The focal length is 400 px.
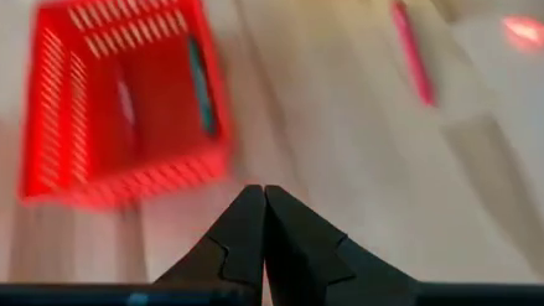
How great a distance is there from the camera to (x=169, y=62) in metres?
0.287

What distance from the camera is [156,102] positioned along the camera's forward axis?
0.892 ft

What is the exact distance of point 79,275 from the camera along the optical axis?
8.81 inches

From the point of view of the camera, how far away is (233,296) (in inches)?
1.36

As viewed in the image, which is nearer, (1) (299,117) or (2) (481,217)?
(2) (481,217)

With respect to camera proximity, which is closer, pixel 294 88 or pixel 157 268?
pixel 157 268

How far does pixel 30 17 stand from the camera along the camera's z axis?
33.4 centimetres

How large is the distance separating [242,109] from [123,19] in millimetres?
108

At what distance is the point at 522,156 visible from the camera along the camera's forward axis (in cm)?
22.9

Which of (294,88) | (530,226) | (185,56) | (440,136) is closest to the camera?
(530,226)

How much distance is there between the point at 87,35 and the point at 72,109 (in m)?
0.059

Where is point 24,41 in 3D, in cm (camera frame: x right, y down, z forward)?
(-21.4, -9.6, 32.1)

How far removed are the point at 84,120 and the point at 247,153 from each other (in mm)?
116

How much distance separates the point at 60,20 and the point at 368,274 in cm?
27.6

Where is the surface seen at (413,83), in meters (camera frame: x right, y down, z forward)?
(0.087, -0.043, 0.257)

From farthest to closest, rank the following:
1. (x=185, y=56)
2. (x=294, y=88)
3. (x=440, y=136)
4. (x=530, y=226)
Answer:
(x=185, y=56) > (x=294, y=88) > (x=440, y=136) > (x=530, y=226)

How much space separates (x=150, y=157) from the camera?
25.1 cm

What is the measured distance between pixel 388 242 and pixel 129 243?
0.144 meters

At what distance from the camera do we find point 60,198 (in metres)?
0.197

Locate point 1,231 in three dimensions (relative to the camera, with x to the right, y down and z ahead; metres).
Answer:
(-0.173, 0.050, 0.241)

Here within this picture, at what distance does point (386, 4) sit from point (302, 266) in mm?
264

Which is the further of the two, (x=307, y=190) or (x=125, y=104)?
(x=125, y=104)

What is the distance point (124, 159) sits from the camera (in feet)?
0.834
